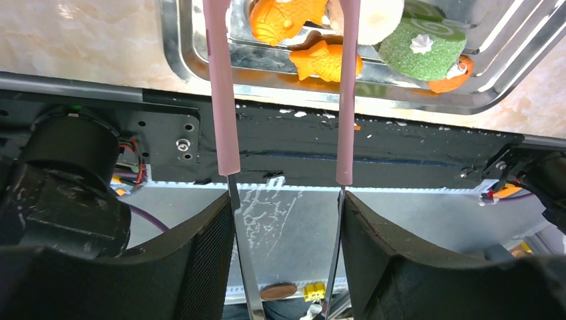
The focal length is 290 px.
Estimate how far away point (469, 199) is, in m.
0.504
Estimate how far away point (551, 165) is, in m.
0.414
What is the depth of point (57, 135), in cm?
21.6
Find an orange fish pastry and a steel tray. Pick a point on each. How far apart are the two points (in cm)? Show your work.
Orange fish pastry: at (279, 17), depth: about 20.2 cm
Steel tray: at (513, 29), depth: about 26.4 cm
Offset in the image plane: about 21.5 cm
Depth offset = 26.4 - 20.2 = 6.2 cm
Total distance = sqrt(offset in the image plane^2 + depth offset^2) = sqrt(21.5^2 + 6.2^2) = 22.4 cm
